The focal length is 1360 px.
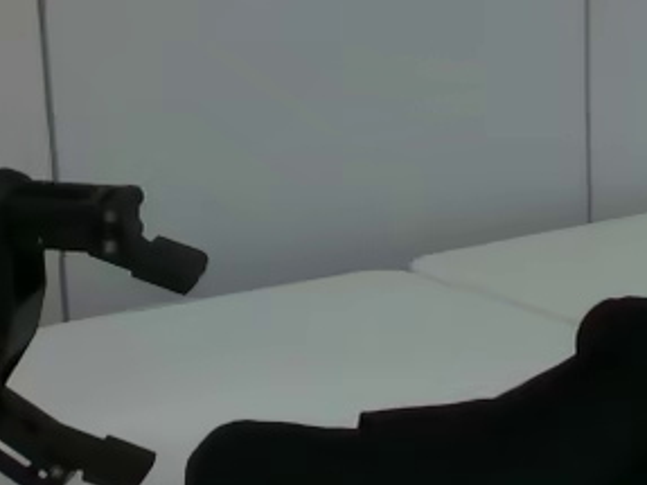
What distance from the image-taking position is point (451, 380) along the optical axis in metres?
0.654

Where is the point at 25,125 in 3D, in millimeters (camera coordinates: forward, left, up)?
(831, 180, 71)

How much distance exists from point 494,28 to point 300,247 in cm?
20.9

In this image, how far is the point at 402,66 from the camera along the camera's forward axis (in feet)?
3.065

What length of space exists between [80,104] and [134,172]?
5.6cm

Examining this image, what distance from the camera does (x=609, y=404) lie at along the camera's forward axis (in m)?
0.508

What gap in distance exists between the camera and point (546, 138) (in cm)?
99.7

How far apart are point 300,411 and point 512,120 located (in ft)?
1.391

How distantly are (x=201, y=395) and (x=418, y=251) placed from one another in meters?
0.353

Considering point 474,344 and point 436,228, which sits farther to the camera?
point 436,228

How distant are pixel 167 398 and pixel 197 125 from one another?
27.9 centimetres

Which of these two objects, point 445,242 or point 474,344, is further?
point 445,242

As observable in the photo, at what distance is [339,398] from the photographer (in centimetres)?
63.4

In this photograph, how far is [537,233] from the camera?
39.79 inches

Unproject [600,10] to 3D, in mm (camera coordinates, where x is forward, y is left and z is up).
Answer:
(995, -205, 171)

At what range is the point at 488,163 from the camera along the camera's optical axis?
980 mm

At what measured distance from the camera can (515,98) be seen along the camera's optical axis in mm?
979

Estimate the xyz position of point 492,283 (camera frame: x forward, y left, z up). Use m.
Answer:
(0.824, -0.102, -0.025)

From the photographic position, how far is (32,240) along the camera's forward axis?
474 mm

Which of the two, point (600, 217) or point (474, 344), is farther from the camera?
point (600, 217)

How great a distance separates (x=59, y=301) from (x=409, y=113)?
10.58 inches
